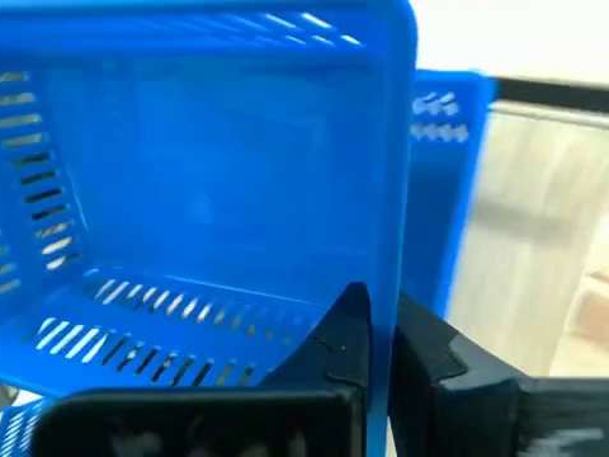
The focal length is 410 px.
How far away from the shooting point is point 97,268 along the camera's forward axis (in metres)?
0.230

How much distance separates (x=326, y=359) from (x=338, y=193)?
108 millimetres

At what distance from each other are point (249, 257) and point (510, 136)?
135 mm

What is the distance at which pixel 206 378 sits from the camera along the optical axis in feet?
0.535

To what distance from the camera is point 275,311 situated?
190 millimetres

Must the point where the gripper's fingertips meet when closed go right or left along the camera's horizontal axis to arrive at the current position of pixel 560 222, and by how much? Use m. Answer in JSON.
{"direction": "right", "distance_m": 0.092}

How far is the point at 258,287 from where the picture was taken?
200 mm

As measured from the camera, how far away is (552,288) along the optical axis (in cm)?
16.9

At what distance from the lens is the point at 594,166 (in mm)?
166

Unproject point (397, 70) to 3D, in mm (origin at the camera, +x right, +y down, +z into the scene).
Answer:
(15, -25, 63)

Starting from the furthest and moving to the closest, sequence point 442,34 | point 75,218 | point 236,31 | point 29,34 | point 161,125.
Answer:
point 442,34, point 75,218, point 161,125, point 29,34, point 236,31

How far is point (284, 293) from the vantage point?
0.196 m

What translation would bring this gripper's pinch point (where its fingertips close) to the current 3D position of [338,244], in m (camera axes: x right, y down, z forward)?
(-0.004, -0.012, 0.067)

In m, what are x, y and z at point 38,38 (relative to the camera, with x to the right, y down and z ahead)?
(-0.103, -0.074, 0.167)

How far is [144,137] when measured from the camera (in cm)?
18.9

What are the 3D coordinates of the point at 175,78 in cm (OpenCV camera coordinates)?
(-5.2, -6.1, 17.2)

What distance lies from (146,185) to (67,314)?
0.071 meters

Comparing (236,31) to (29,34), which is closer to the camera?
(236,31)

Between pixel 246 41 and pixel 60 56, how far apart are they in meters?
0.099

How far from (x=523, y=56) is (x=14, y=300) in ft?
1.275

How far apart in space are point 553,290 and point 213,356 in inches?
5.75

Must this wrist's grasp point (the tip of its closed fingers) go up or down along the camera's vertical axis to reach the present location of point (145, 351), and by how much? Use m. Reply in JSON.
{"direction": "down", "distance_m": 0.033}

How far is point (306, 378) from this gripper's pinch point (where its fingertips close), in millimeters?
52

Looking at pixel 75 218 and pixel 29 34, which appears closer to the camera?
pixel 29 34

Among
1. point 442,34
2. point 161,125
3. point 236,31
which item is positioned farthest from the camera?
point 442,34

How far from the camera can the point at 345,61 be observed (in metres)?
0.144

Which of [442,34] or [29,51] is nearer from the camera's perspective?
[29,51]
